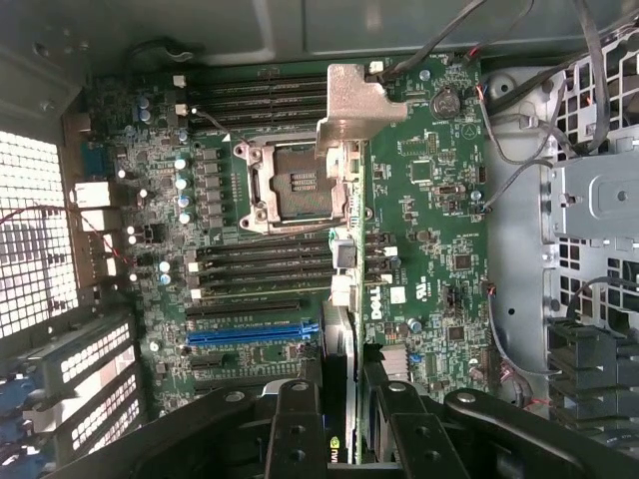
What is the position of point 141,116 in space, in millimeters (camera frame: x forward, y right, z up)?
(293, -133, 96)

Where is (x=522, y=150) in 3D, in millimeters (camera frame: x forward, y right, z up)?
(324, 170, 78)

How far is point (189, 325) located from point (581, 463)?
28.5cm

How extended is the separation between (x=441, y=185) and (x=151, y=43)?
23.0 centimetres

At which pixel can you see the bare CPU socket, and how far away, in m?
[295,180], 0.302 m

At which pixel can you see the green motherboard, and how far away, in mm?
(429,200), 309 mm

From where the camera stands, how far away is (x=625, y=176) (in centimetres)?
23.0

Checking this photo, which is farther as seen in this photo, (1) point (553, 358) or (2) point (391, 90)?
(2) point (391, 90)

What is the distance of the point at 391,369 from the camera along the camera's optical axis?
30.9 cm

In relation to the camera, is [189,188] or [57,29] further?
[189,188]

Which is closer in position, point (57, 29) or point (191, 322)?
point (57, 29)

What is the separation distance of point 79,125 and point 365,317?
255mm

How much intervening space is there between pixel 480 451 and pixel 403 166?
24.0 centimetres

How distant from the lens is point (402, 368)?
31.1 centimetres

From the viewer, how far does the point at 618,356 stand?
0.811 ft

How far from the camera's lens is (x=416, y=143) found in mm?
305

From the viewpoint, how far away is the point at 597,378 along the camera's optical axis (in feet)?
0.81

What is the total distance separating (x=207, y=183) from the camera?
11.77 inches

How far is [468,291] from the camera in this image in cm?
31.6
